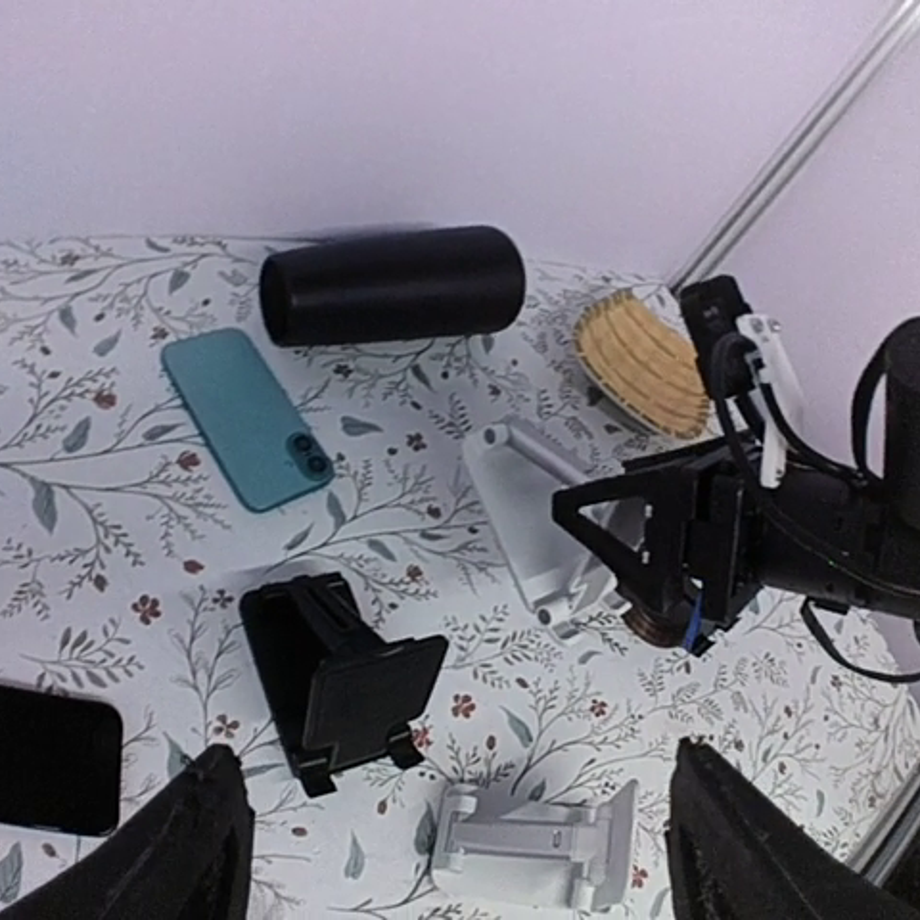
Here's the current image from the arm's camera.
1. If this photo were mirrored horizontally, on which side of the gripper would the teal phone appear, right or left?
right
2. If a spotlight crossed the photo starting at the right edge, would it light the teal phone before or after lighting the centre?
after
